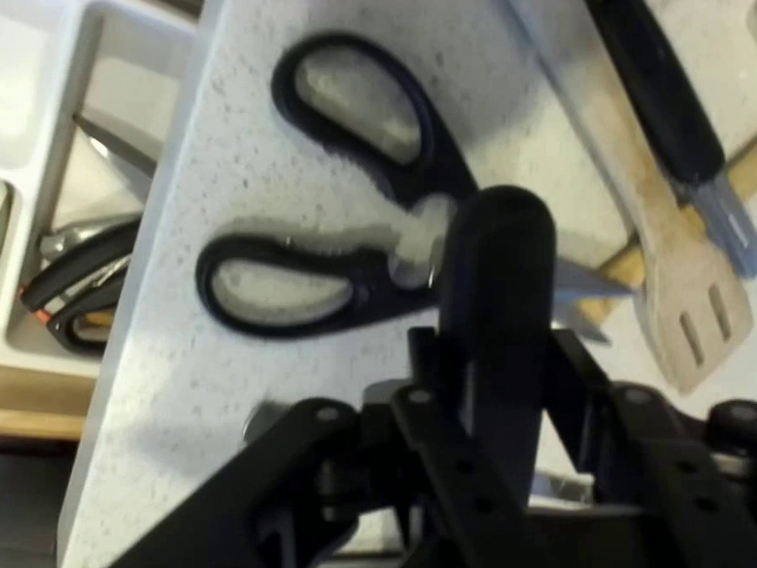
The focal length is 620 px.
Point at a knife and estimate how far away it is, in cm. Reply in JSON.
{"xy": [679, 131], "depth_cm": 26.8}
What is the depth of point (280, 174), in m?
0.217
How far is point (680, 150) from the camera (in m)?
0.272
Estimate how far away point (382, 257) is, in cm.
24.0
